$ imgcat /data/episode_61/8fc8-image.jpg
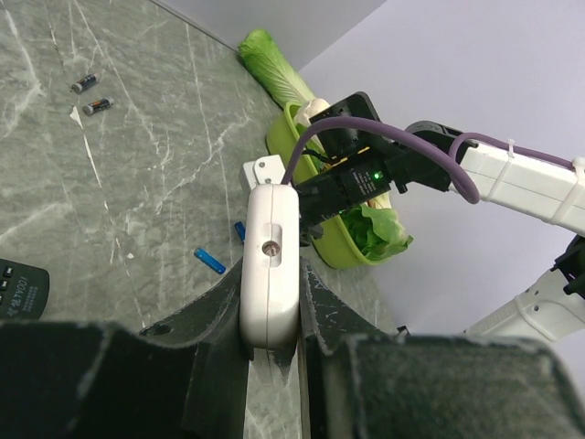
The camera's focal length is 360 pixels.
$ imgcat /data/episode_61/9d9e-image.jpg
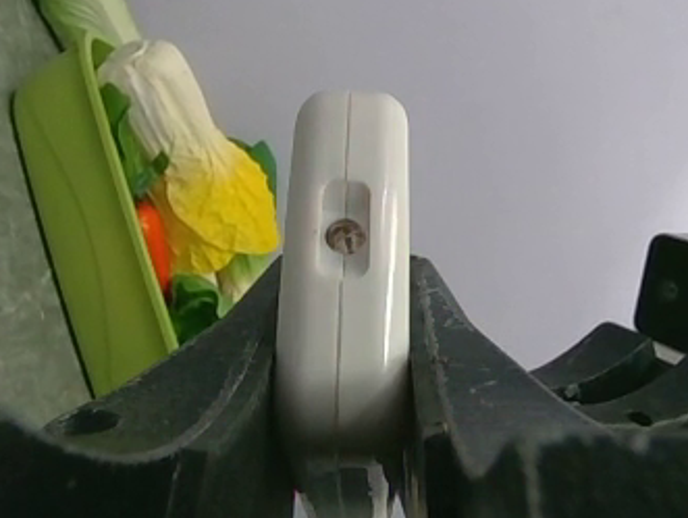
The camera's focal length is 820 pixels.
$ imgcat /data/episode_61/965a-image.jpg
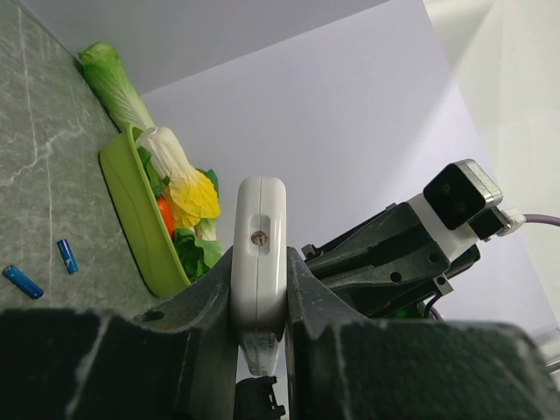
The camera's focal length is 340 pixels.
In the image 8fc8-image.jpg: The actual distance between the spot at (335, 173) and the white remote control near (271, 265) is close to thirty-three centimetres.
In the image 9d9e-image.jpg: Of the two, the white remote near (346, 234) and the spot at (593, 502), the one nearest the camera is the spot at (593, 502).
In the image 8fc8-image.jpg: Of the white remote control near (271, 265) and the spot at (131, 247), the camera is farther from the spot at (131, 247).
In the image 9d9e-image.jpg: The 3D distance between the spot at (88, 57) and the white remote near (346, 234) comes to fifty-eight centimetres.
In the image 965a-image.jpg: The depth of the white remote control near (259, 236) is ten centimetres.
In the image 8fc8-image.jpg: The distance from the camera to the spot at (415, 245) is eighty-one centimetres.
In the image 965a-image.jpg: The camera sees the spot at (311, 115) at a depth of ninety-one centimetres.
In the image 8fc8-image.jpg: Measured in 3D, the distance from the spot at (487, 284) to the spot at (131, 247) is seventy centimetres.
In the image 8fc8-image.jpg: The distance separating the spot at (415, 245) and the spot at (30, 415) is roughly eighty-four centimetres.
